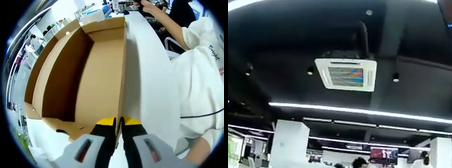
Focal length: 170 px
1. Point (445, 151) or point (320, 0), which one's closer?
point (320, 0)
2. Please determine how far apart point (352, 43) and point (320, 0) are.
2.9 feet
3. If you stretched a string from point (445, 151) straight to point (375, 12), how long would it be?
17.2 feet
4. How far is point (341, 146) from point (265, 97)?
9.4 feet
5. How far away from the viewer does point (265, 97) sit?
14.1 feet
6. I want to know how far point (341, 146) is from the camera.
17.0 feet
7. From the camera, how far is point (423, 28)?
6.9 feet
